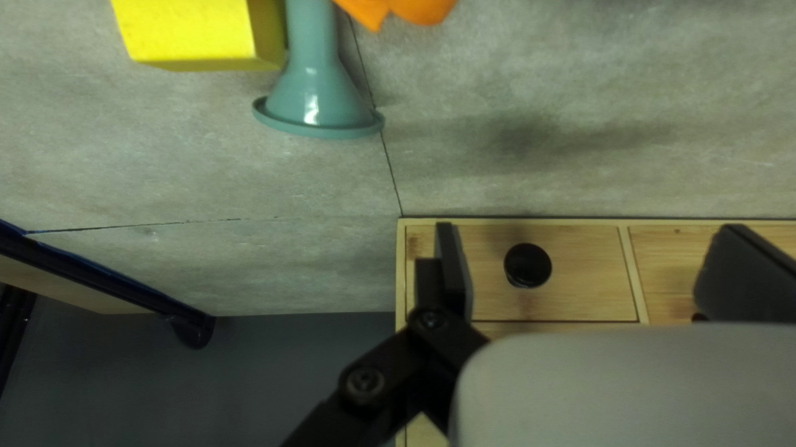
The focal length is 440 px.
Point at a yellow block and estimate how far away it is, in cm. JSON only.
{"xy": [194, 34], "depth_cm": 13.0}
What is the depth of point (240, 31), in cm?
12.9
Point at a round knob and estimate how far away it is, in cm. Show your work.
Location: (527, 265)
Endpoints: (503, 265), (552, 265)
Size in pixels = 552 - 503 = 49 px
True size ≈ 3.1 cm
Depth = focal length × true size / size in pixels = 440 × 3.1 / 49 = 27.8 cm
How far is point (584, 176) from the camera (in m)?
0.279
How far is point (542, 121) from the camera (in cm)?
22.8
